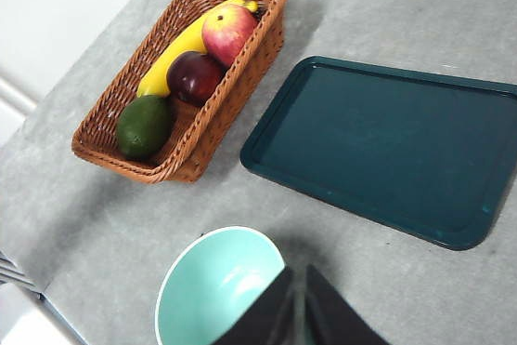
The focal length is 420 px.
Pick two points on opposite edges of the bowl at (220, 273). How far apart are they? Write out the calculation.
Real size: about 11.6 cm
Edge pixels: (158, 343), (258, 232)
Size in pixels = sqrt((258 - 158)^2 + (343 - 232)^2) = 149 px
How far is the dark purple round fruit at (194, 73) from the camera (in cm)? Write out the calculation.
Real size: about 6.2 cm
Edge pixels: (179, 99), (206, 54)
Size in pixels = sqrt((206 - 179)^2 + (99 - 54)^2) = 52 px
Distance = focal length * real size / size in pixels = 420 * 6.2 / 52 = 50.1 cm
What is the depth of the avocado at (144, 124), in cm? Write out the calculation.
Real size: about 7.7 cm
Edge pixels: (144, 96), (144, 158)
Size in pixels = 158 - 96 = 62 px
Distance = focal length * real size / size in pixels = 420 * 7.7 / 62 = 52.2 cm
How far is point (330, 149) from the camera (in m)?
0.428
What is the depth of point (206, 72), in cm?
49.4
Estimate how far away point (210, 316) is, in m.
0.377
